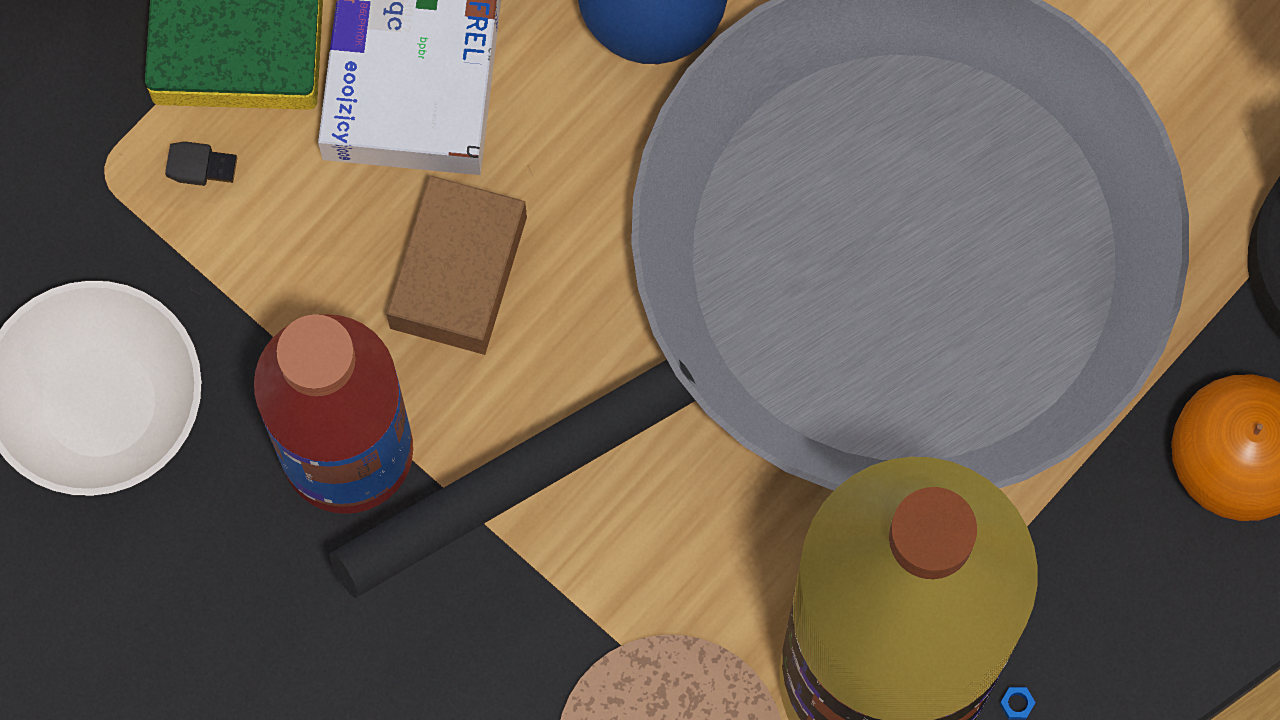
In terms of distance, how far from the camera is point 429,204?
1683mm

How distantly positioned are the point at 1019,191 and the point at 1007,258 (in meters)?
0.031

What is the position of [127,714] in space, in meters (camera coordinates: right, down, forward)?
(-0.219, 0.152, 1.656)

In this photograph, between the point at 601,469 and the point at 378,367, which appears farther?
the point at 601,469

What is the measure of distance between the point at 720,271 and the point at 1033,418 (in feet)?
0.496

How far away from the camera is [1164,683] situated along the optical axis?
165.8 centimetres

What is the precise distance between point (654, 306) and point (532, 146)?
10.9cm

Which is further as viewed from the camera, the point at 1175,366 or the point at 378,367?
the point at 1175,366

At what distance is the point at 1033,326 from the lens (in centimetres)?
169.2

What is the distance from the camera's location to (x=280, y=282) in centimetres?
170.2

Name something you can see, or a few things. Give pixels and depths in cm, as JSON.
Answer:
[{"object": "bottle", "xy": [334, 412], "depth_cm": 154.3}, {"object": "nut", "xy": [1012, 713], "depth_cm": 164.8}]

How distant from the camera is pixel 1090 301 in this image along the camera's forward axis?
5.561 feet

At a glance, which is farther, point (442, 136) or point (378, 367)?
point (442, 136)

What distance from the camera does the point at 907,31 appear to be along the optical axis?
67.46 inches

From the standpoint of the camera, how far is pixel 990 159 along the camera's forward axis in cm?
171.1

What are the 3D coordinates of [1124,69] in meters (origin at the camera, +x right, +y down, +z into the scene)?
(0.210, -0.126, 1.678)

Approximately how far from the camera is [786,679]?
160.1 centimetres

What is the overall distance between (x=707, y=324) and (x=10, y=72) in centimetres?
33.2
